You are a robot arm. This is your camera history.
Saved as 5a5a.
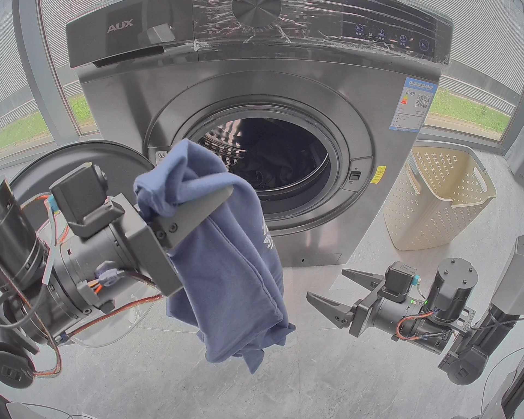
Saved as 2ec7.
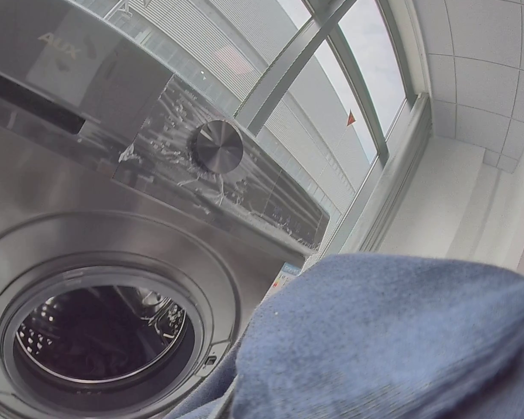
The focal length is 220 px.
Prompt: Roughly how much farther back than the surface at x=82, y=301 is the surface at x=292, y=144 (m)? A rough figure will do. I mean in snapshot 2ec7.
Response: 0.98

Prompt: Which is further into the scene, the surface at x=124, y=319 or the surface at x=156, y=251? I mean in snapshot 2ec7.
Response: surface at x=124, y=319

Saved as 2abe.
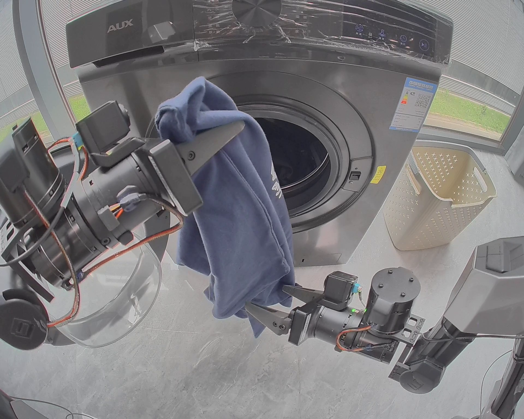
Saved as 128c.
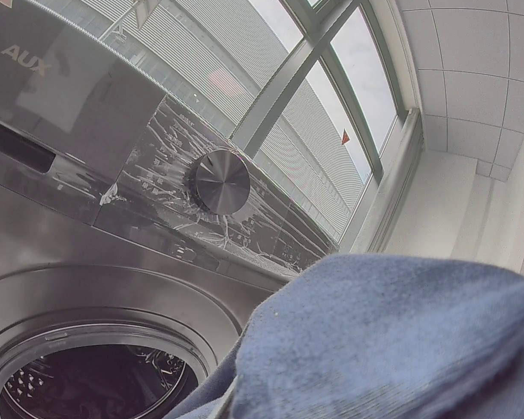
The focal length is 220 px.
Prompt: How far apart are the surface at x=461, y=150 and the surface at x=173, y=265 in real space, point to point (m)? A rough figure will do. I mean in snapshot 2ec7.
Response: 3.11

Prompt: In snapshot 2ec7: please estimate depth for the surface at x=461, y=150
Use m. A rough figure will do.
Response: 2.05

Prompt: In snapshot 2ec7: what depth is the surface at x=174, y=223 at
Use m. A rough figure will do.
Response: 0.25

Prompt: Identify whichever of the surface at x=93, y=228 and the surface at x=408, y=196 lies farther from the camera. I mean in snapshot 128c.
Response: surface at x=408, y=196

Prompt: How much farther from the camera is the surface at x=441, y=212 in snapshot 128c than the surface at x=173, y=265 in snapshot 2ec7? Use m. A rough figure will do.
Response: 1.75

